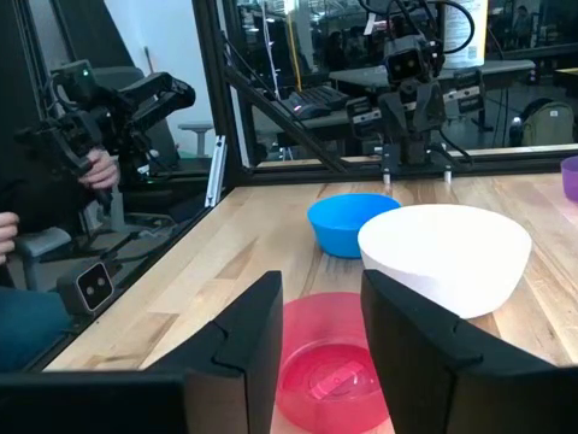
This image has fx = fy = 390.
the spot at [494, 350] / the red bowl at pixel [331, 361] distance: 280 millimeters
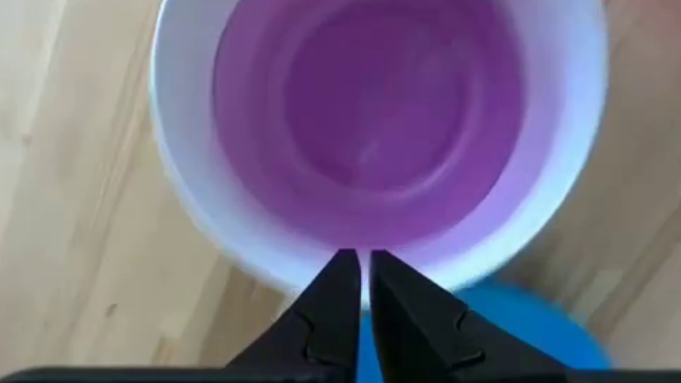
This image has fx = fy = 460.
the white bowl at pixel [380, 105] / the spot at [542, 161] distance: 80 millimeters
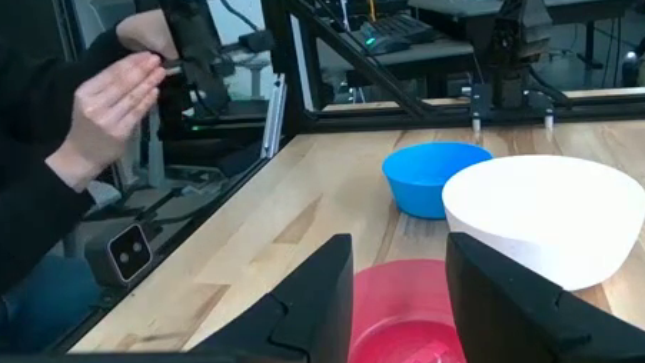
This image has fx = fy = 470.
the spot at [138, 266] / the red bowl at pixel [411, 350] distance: 268 millimeters
